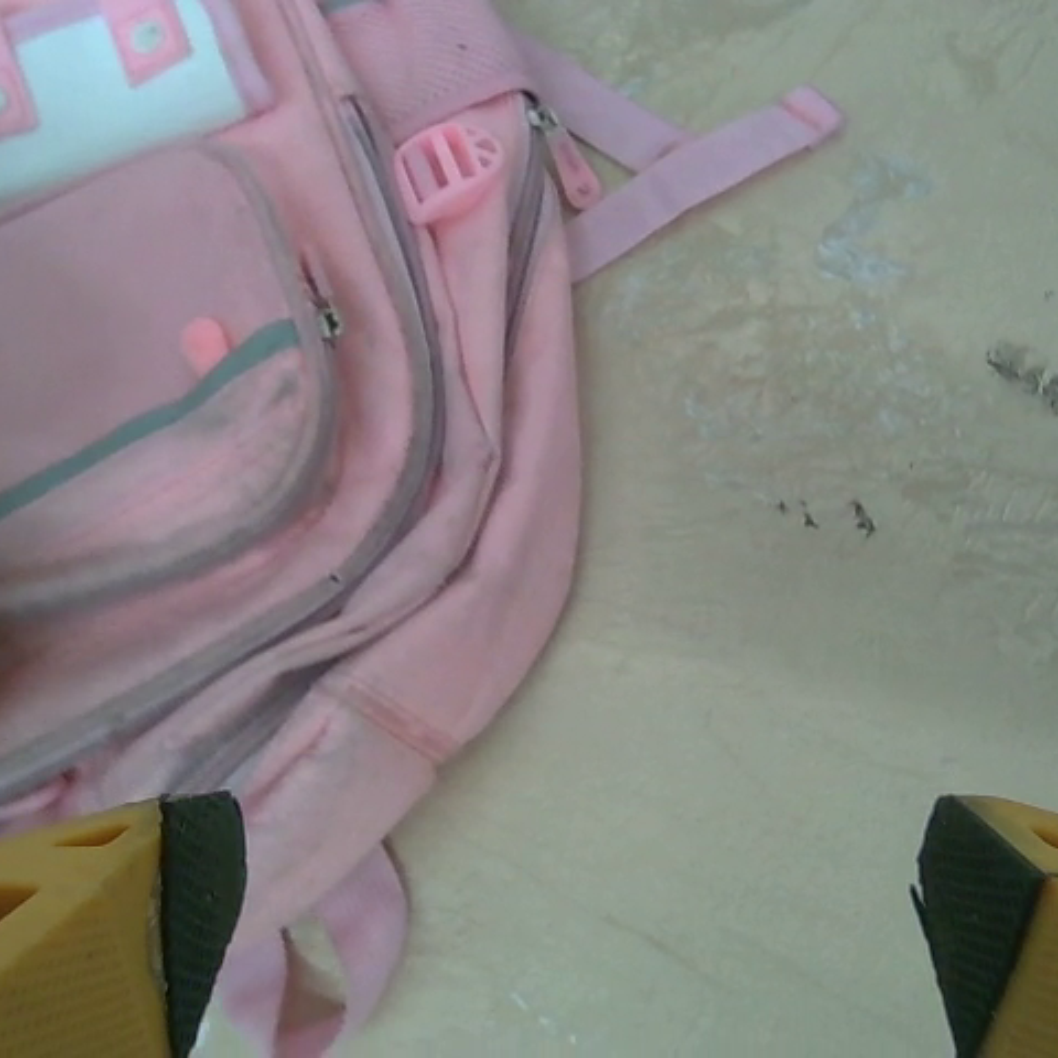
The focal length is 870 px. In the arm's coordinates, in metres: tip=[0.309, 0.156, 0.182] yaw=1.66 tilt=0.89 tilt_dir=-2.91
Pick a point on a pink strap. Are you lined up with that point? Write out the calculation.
Pink strap: pixel (697, 179)
Where the gripper would land if lowered straight down: (684, 877)
Offset right in the picture ≈ 0.018 m
Offset up in the picture ≈ 0.246 m
Picture right, in the arm's axes = (cos(yaw), sin(yaw)) = (cos(1.66), sin(1.66)) = (-0.089, 0.996)
Picture up, in the arm's axes = (-sin(yaw), cos(yaw)) = (-0.996, -0.089)
Move = offset right * picture right + offset up * picture up = 0.018 * (-0.089, 0.996) + 0.246 * (-0.996, -0.089) = (-0.247, -0.004) m
Target = tip + move = (0.309, 0.156) + (-0.247, -0.004) = (0.062, 0.152) m
Length of the move = sqrt((-0.247)^2 + (-0.004)^2) = 0.247 m
Lined up (within 0.02 m)? 0.247 >= 0.02, so no
